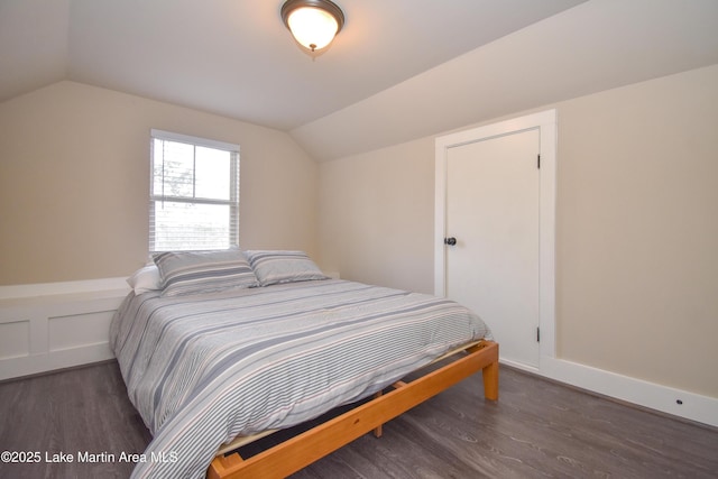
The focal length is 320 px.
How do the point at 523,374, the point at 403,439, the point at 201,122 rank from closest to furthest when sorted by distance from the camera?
the point at 403,439
the point at 523,374
the point at 201,122

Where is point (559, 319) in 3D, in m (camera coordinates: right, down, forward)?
(1.45, 0.58, 2.34)

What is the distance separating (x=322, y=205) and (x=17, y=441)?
3.28 metres

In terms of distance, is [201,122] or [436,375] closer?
[436,375]

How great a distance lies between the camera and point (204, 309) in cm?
188

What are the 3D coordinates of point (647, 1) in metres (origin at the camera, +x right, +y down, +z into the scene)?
(1.47, -1.21, 1.64)

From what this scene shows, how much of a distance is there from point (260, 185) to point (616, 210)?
10.9 feet

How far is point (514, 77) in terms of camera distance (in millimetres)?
2271

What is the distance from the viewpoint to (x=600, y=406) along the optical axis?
6.48ft

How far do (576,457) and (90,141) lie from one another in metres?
4.00

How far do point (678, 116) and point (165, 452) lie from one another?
292cm

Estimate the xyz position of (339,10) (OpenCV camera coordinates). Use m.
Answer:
(-0.11, -1.25, 1.75)

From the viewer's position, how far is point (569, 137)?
228 cm

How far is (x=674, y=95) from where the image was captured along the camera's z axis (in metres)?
1.88

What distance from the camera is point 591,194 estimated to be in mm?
2184

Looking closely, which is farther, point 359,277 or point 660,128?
point 359,277

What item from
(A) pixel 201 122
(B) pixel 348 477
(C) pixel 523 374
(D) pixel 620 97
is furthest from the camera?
(A) pixel 201 122

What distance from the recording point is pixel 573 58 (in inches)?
79.4

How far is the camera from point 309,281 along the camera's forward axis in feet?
9.73

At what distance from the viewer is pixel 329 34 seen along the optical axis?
179cm

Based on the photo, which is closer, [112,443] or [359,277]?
[112,443]

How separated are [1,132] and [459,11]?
331 cm

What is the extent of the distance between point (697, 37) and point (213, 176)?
149 inches
